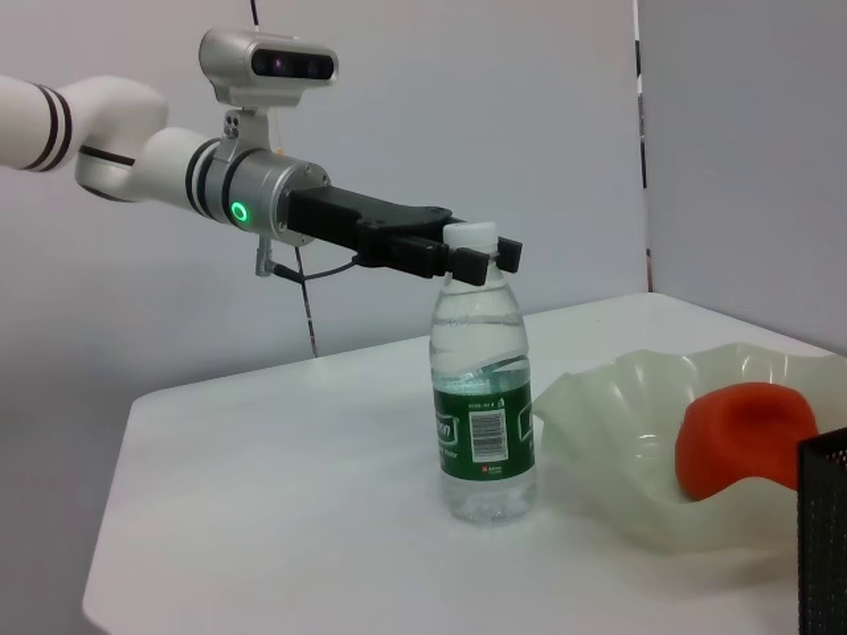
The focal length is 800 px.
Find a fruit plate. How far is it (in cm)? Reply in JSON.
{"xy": [613, 417], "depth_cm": 54.9}
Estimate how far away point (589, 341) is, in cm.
81.0
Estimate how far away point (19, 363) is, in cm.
81.4
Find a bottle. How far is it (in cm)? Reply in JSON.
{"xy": [478, 343], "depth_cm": 45.8}
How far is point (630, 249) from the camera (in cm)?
94.5
